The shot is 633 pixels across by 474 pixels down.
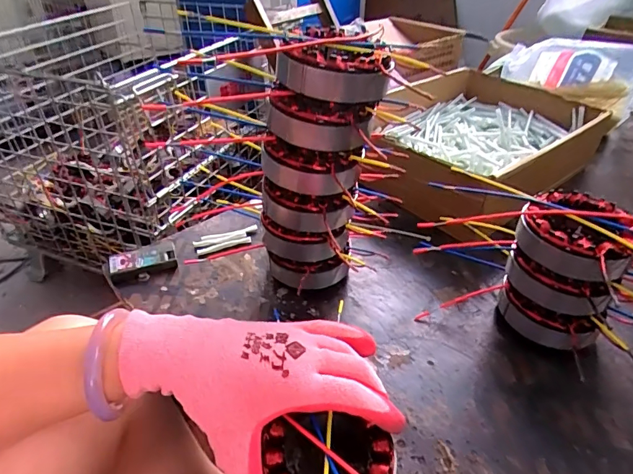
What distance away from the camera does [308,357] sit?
282mm

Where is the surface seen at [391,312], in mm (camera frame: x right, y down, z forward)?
(72, 72, 422)

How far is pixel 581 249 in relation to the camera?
32.6cm

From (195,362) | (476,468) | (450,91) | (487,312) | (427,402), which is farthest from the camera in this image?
(450,91)

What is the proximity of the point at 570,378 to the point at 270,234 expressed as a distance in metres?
0.29

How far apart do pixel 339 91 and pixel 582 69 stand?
586mm

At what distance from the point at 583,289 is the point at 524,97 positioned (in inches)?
17.39

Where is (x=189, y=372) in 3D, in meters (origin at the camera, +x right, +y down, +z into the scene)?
(-0.075, 0.080, 0.259)

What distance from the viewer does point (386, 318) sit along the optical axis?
0.41 metres

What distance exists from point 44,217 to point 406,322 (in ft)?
3.62

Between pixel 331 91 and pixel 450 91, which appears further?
pixel 450 91

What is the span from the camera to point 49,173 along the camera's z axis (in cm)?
113.7

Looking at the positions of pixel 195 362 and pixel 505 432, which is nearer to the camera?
pixel 195 362

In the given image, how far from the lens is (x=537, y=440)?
324 millimetres

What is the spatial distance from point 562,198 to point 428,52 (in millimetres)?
1250

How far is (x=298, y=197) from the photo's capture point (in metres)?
0.37

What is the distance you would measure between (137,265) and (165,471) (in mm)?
206

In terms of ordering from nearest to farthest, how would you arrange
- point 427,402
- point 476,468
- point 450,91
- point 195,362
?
point 195,362 → point 476,468 → point 427,402 → point 450,91

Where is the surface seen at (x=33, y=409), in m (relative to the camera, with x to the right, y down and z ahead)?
(-0.169, 0.103, 0.263)

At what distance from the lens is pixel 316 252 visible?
0.41 m

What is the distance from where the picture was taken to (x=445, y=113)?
0.69 metres

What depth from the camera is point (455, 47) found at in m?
1.60

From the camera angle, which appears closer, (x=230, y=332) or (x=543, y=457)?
(x=230, y=332)
